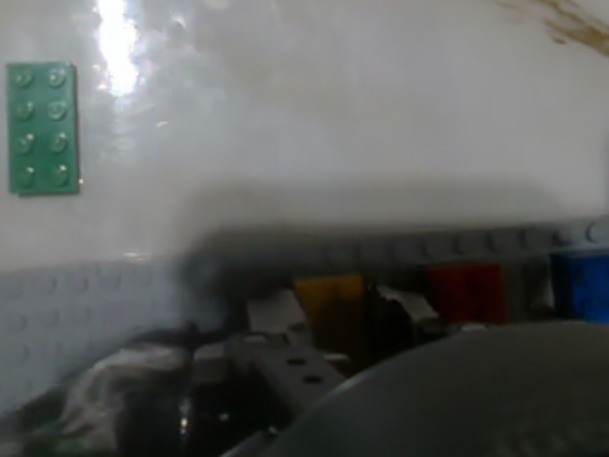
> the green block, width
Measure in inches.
0.6
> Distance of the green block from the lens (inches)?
8.4
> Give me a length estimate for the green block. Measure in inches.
1.3
